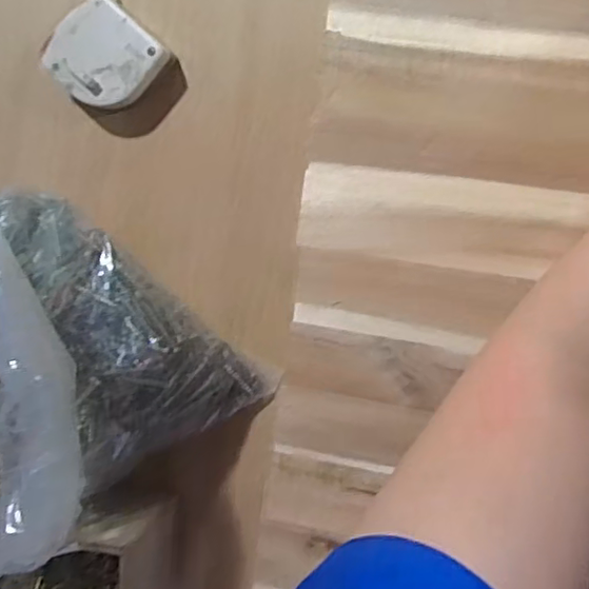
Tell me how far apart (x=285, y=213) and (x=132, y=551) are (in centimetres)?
21.5

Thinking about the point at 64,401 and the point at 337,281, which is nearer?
the point at 64,401

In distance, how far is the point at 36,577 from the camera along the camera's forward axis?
46.6 centimetres

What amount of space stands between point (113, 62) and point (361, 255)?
0.193 m

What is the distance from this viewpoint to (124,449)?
1.220 feet

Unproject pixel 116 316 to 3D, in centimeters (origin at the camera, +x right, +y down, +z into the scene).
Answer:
(-9.7, 1.0, 36.7)

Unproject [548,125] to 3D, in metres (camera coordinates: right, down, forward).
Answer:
(0.143, -0.095, 0.332)

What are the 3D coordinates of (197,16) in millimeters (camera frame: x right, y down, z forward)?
(-62, -183, 401)

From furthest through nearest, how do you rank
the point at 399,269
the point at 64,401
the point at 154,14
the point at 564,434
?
the point at 154,14 → the point at 399,269 → the point at 64,401 → the point at 564,434

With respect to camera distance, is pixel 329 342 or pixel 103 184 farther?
pixel 103 184

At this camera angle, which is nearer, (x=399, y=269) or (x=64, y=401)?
(x=64, y=401)

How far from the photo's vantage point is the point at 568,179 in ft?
1.112

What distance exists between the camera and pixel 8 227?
1.151 ft

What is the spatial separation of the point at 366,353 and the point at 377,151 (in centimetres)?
12.1

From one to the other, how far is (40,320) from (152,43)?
0.183 metres

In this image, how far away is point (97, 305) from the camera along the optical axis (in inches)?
14.28

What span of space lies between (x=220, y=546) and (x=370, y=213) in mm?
251

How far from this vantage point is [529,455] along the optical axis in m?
0.224

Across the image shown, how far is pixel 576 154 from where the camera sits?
33.4cm

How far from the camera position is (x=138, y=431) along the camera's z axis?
1.226 ft

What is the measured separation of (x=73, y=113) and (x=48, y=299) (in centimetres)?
15.0

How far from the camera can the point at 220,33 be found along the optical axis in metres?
0.397

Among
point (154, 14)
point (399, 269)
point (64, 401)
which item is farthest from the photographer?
point (154, 14)
